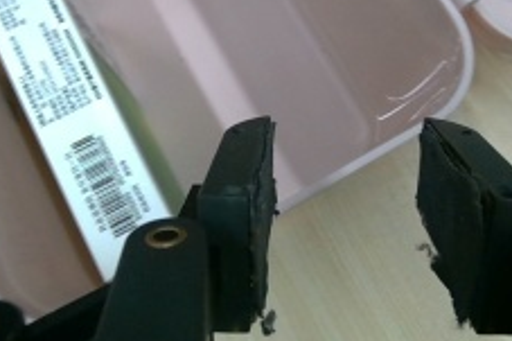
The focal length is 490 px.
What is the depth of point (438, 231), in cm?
9.0
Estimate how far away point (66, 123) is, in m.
0.17
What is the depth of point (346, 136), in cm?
27.1
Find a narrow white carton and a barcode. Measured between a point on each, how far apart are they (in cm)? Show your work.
Narrow white carton: at (59, 77), depth ≈ 17.5 cm
Barcode: at (109, 202), depth ≈ 16.7 cm
Gap in the image plane ≈ 4.8 cm
Depth gap = 17.5 − 16.7 = 0.8 cm
Total distance = √(gap in the image plane² + depth gap²) = √(4.8² + 0.8²) = 4.9 cm
